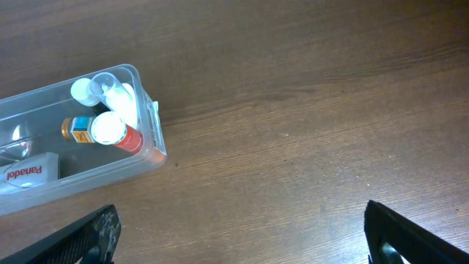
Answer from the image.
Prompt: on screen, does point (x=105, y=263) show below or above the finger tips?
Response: below

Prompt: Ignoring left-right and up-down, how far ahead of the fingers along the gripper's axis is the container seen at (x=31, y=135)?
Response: 0.28 meters

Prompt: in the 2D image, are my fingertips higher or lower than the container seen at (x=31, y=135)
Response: lower

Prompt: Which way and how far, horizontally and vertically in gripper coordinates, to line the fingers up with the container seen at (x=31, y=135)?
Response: 0.33 meters left; 0.10 meters down

